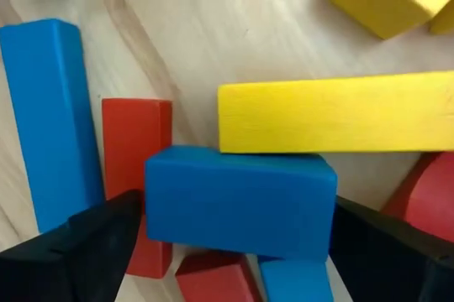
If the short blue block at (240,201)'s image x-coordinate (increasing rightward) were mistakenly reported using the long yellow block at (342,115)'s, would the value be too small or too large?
too large
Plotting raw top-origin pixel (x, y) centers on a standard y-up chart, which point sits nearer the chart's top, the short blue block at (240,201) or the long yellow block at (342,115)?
the short blue block
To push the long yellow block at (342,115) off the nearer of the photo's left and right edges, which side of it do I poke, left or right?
left
